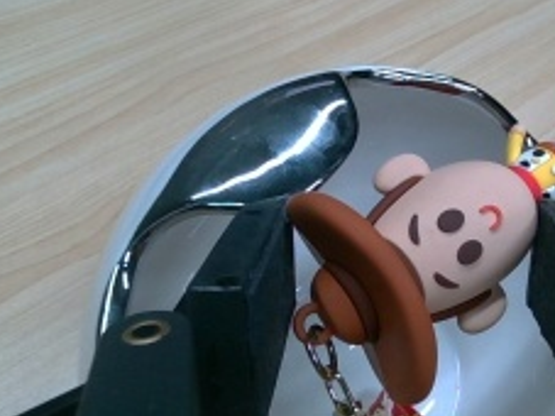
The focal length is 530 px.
**Hey, which is nearer the camera, the cowboy figure keychain at (443, 243) or the spot at (111, 343)?
Options: the spot at (111, 343) | the cowboy figure keychain at (443, 243)**
the spot at (111, 343)

**Is the spot at (407, 238) less than 40 mm from the camera?
Options: No | Yes**
No

**What's the depth of the spot at (377, 326) in this frame?
Options: 865 mm | 197 mm | 94 mm | 413 mm**
94 mm

